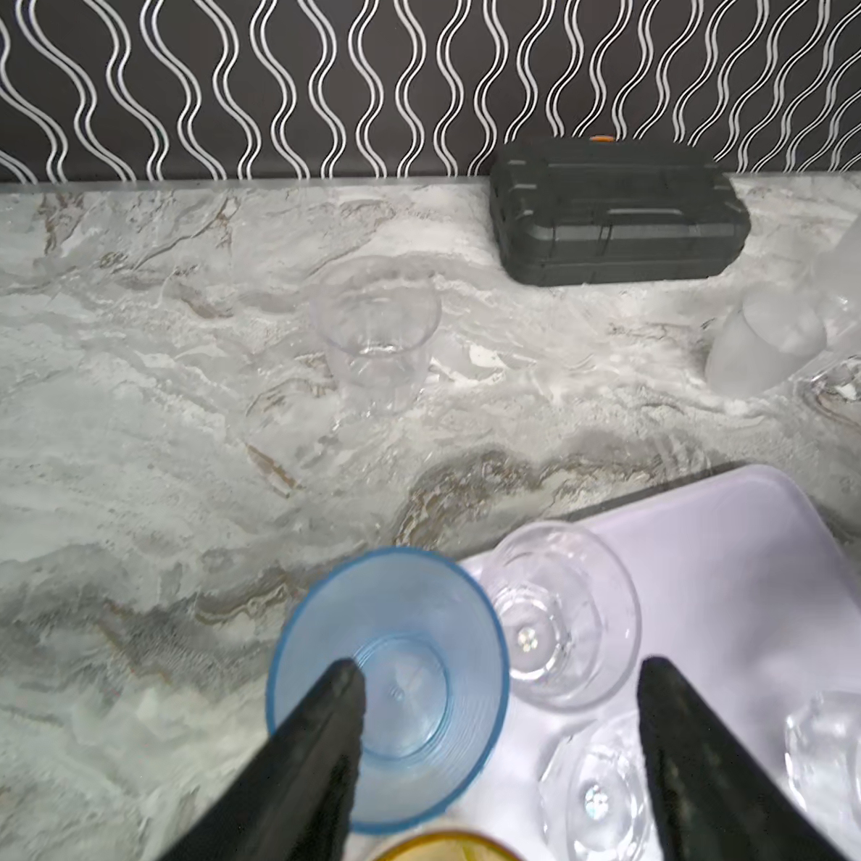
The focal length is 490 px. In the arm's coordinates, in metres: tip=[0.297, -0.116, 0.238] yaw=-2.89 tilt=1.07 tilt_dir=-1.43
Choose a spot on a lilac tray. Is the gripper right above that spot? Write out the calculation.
Lilac tray: at (758, 611)
Going straight down, the gripper lands at: (456, 719)
Error right in the picture ≈ 0.225 m
Error up in the picture ≈ 0.070 m
Picture right, in the arm's axes = (cos(yaw), sin(yaw)) = (cos(-2.89), sin(-2.89)) = (-0.969, -0.249)
Picture up, in the arm's axes = (-sin(yaw), cos(yaw)) = (0.249, -0.969)
Move = error right · picture right + error up · picture up = 0.225 · (-0.969, -0.249) + 0.070 · (0.249, -0.969) = (-0.201, -0.124) m
Goal = tip + move = (0.297, -0.116) + (-0.201, -0.124) = (0.096, -0.240) m
Distance to move = √((-0.201)² + (-0.124)²) = 0.236 m
Lined up (within 0.02 m)? 0.236 ≥ 0.02, so no
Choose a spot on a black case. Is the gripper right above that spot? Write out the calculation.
Black case: at (604, 212)
Going straight down, the gripper lands at: (456, 719)
Error right in the picture ≈ 0.121 m
Error up in the picture ≈ 0.374 m
Picture right, in the arm's axes = (cos(yaw), sin(yaw)) = (cos(-2.89), sin(-2.89)) = (-0.969, -0.249)
Picture up, in the arm's axes = (-sin(yaw), cos(yaw)) = (0.249, -0.969)
Move = error right · picture right + error up · picture up = 0.121 · (-0.969, -0.249) + 0.374 · (0.249, -0.969) = (-0.024, -0.393) m
Goal = tip + move = (0.297, -0.116) + (-0.024, -0.393) = (0.273, -0.509) m
Distance to move = √((-0.024)² + (-0.393)²) = 0.394 m
Lined up (within 0.02 m)? 0.394 ≥ 0.02, so no
